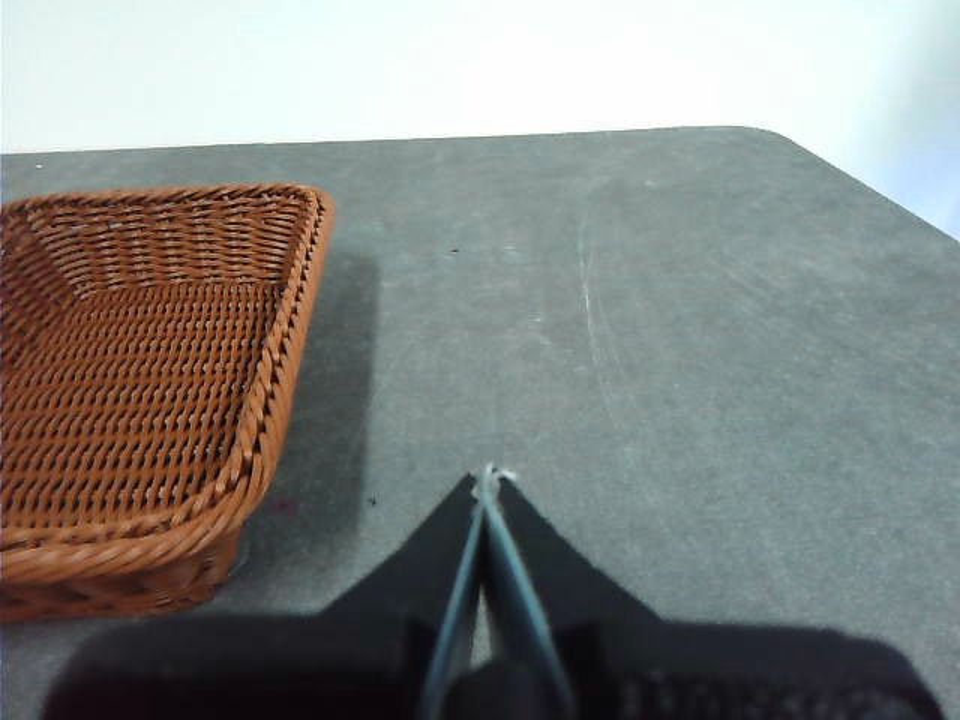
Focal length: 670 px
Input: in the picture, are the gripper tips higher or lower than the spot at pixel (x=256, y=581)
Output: higher
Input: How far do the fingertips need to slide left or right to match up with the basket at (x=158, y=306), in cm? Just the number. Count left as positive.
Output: 18.9
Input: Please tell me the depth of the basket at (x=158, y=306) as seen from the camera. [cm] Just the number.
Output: 38.6
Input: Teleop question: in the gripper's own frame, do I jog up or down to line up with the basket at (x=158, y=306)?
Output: down
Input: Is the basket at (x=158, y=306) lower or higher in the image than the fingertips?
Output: higher
